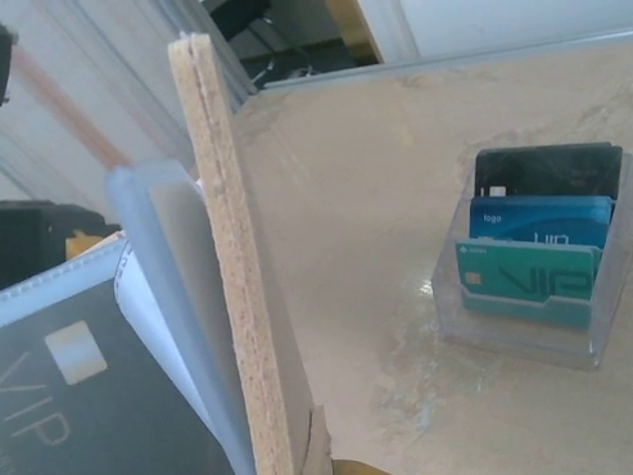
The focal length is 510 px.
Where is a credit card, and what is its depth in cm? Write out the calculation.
Location: (573, 218)
Edge pixels: (470, 217), (608, 222)
Apparent size = sqrt((608 - 470)^2 + (222 - 217)^2) = 138 px
Physical size: about 8.6 cm
Distance from the camera = focal length * physical size / apparent size = 510 * 8.6 / 138 = 31.8 cm
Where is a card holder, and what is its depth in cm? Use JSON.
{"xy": [533, 301], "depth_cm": 32.9}
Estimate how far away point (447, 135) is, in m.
0.51
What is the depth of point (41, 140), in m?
0.68
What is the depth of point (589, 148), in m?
0.31
